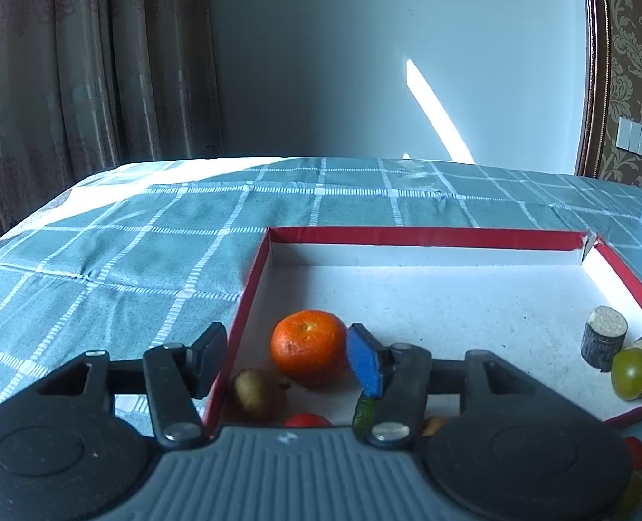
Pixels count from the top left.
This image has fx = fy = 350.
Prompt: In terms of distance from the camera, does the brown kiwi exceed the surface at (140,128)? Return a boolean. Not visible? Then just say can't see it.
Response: false

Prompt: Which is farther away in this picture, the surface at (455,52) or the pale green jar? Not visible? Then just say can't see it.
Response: can't see it

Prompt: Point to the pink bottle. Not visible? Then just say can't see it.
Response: can't see it

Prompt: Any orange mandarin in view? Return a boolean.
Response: true

